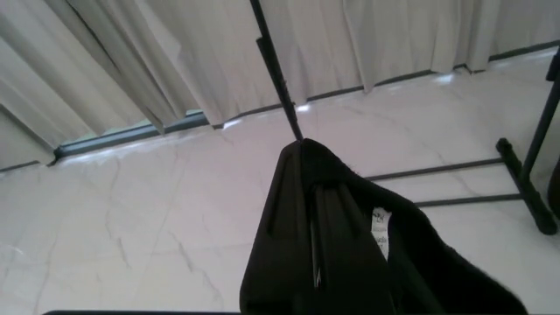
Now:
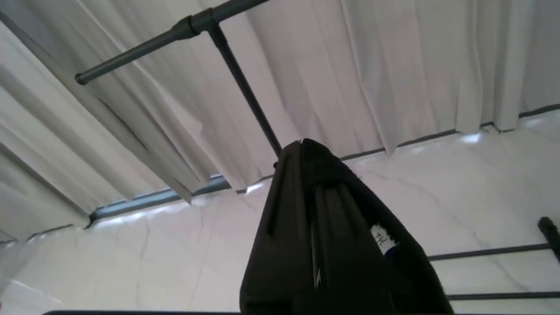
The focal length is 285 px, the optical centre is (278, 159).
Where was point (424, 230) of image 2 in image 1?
[395, 154]
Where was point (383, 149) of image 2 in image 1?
[362, 87]
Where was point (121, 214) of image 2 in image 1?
[89, 152]
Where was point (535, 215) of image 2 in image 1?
[494, 138]
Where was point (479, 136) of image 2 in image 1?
[452, 76]
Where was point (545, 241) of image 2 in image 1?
[499, 156]
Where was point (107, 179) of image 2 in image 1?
[75, 111]
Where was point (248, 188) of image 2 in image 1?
[226, 124]
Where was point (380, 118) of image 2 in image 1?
[360, 52]
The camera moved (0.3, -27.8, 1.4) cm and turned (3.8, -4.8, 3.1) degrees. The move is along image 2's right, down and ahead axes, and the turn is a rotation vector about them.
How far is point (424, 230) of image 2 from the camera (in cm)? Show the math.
In image 1: (395, 154)
Lens distortion: small
Corrected for the turn = (395, 154) rotated by (-3.8, 4.8, -3.1) degrees = (424, 166)
Disparity in y = 166 − 230 = -64 px
Pixels from centre = 166 − 159 = 7 px
Depth = (focal length × move down − pixels from centre × move ahead) / disparity = (285 × (-27.8) − 7 × 1.4) / (-64) = (-7923 − 9.8) / (-64) = -7932.8 / (-64) = 124.0 cm
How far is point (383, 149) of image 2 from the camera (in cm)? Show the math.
In image 1: (362, 87)
Lens distortion: small
Corrected for the turn = (362, 87) rotated by (-3.8, 4.8, -3.1) degrees = (384, 100)
Disparity in y = 100 − 149 = -49 px
Pixels from centre = 100 − 159 = -59 px
Depth = (focal length × move down − pixels from centre × move ahead) / disparity = (285 × (-27.8) − (-59) × 1.4) / (-49) = (-7923 − (-82.6)) / (-49) = -7840.4 / (-49) = 160.0 cm
